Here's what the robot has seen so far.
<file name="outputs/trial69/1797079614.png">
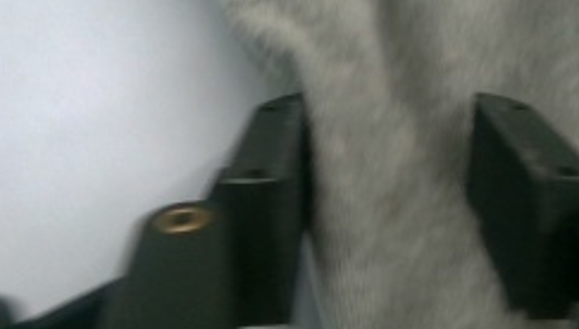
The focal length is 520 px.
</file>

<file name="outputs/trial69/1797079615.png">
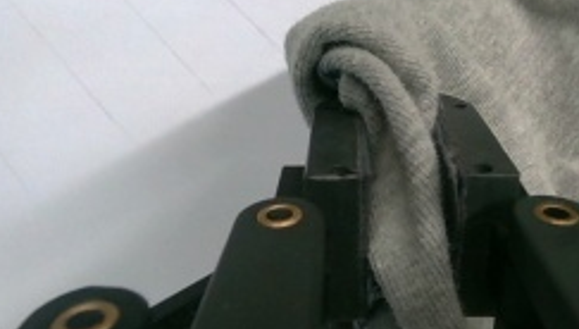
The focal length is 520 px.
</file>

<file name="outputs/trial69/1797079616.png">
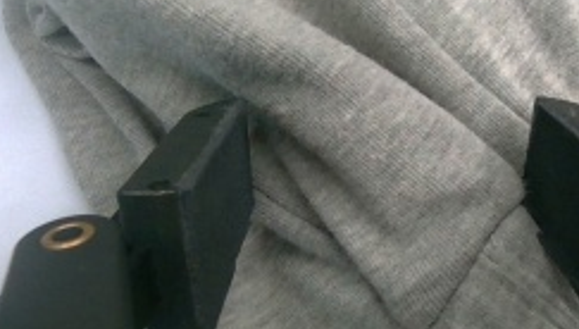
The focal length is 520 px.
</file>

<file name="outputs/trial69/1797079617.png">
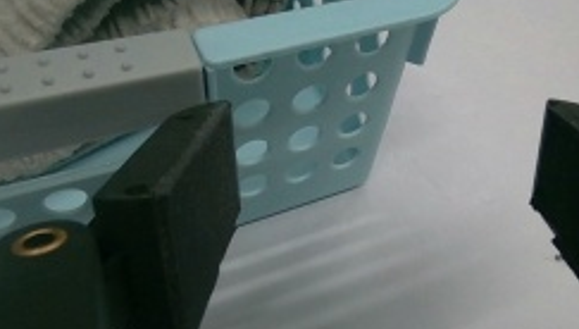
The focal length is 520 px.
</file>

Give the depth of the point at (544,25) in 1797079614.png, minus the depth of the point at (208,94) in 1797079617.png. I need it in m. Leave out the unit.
0.021
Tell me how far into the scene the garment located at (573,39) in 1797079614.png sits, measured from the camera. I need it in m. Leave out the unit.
0.117
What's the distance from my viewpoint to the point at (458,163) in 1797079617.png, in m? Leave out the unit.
0.193
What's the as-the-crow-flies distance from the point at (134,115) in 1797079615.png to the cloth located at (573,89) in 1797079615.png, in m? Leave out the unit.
0.132
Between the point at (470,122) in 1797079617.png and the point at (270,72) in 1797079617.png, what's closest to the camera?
point at (270,72) in 1797079617.png
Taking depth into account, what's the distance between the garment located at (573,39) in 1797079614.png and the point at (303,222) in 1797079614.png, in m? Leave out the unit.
0.080
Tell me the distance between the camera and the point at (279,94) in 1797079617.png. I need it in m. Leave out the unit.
0.125
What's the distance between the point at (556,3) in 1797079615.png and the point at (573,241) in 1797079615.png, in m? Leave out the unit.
0.103
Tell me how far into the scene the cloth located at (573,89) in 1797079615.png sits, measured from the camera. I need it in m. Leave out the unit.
0.135
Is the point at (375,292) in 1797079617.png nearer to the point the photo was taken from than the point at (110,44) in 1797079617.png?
no
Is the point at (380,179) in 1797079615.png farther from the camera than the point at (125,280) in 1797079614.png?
yes
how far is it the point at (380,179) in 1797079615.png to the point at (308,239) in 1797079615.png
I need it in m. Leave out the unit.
0.032
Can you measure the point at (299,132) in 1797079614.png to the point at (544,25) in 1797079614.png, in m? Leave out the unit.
0.071
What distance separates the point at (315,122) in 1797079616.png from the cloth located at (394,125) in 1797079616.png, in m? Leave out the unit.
0.014
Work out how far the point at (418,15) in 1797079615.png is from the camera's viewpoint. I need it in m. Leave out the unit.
0.132
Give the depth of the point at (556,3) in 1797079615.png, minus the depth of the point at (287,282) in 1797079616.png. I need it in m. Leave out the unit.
0.044
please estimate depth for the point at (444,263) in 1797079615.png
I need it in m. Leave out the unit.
0.089
